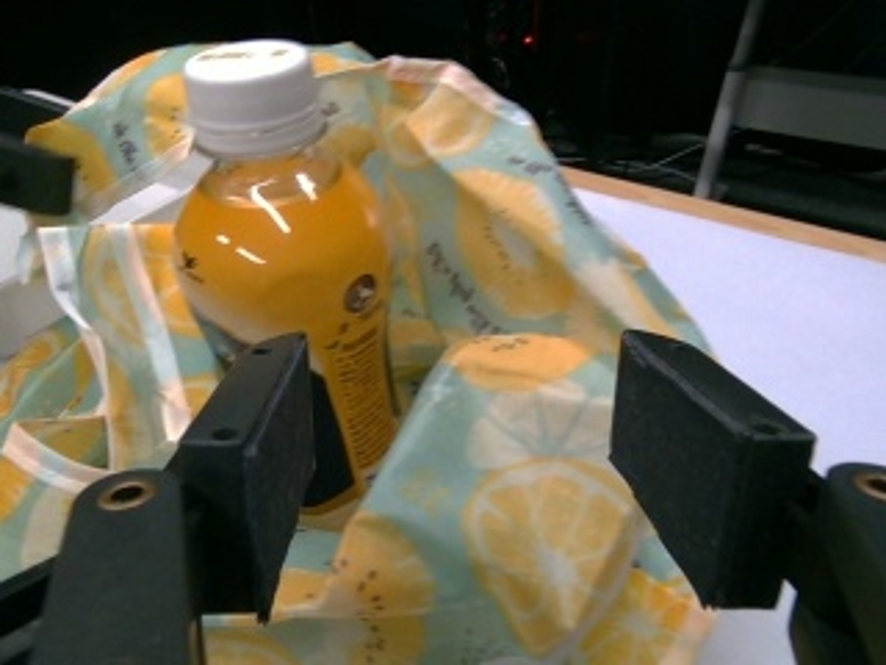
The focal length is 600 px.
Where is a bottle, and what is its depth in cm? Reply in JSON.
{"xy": [281, 250], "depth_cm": 14.3}
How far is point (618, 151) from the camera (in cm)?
183.6
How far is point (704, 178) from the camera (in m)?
1.579
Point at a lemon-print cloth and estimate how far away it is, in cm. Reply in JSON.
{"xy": [496, 561], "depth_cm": 13.9}
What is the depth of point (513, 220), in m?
0.174
